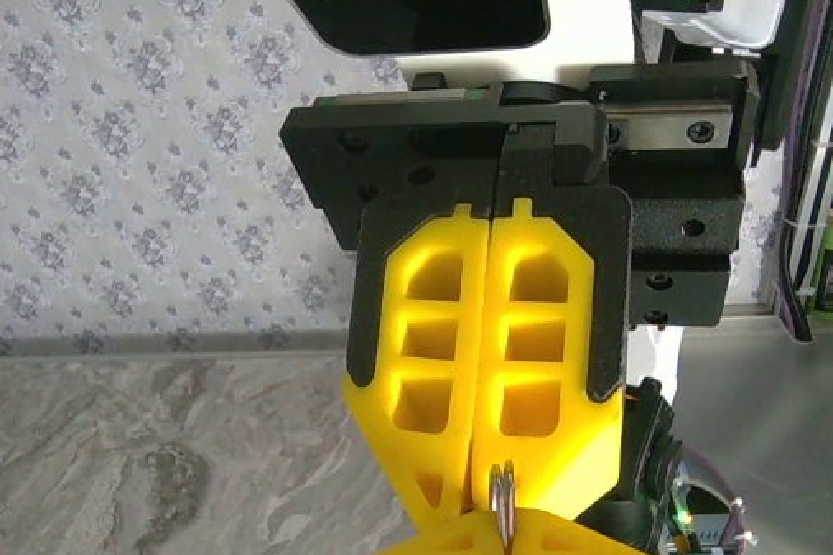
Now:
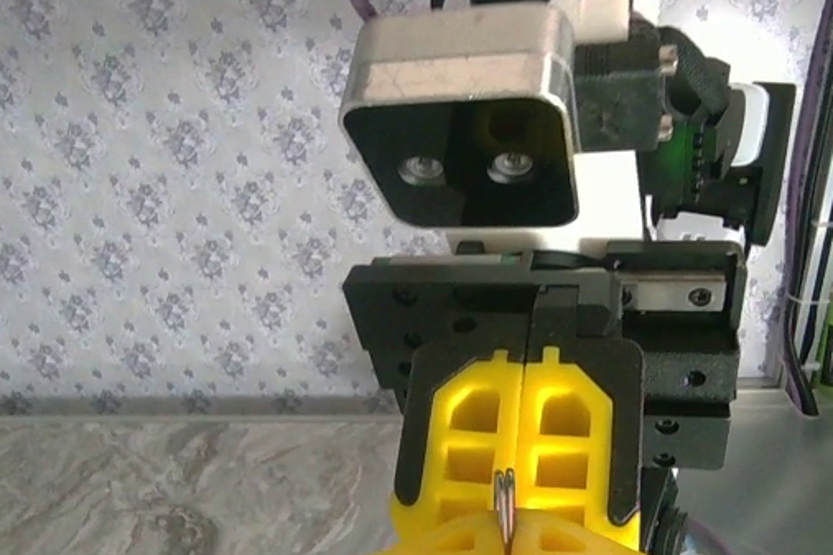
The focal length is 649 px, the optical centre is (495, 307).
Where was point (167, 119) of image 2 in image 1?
[128, 39]
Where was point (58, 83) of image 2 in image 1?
[6, 0]
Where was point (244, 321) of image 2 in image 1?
[225, 256]
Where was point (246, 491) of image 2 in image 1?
[235, 427]
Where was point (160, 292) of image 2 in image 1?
[135, 227]
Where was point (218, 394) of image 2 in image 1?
[202, 331]
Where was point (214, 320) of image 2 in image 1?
[194, 255]
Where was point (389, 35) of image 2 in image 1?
moved
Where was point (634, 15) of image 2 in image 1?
out of view
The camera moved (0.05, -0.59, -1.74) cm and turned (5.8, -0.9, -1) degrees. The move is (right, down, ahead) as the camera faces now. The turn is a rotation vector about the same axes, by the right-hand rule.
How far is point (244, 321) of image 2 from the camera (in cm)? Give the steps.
In image 1: (225, 256)
Lens distortion: small
Corrected for the turn = (225, 256) rotated by (-5.8, 0.9, 1) degrees = (238, 317)
Shift in x = 238 − 244 = -6 px, too small to triangulate
Estimated depth ≈ 75.8 cm
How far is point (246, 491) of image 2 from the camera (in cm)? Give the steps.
In image 1: (235, 427)
Lens distortion: small
Corrected for the turn = (235, 427) rotated by (-5.8, 0.9, 1) degrees = (238, 491)
Shift in x = 238 − 246 = -8 px, too small to triangulate
Estimated depth ≈ 61.6 cm
